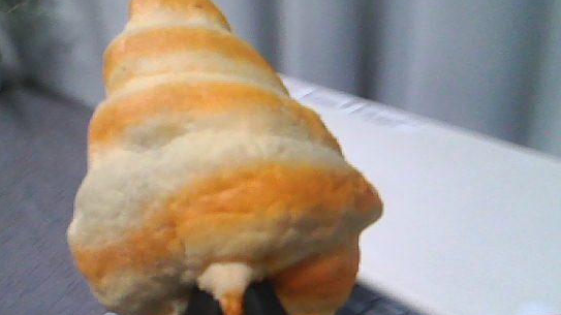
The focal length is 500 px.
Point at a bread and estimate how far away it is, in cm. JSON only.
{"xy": [210, 174], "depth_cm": 11.3}
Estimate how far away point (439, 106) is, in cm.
50.4
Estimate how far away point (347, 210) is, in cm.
11.9
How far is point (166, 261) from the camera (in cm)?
10.9
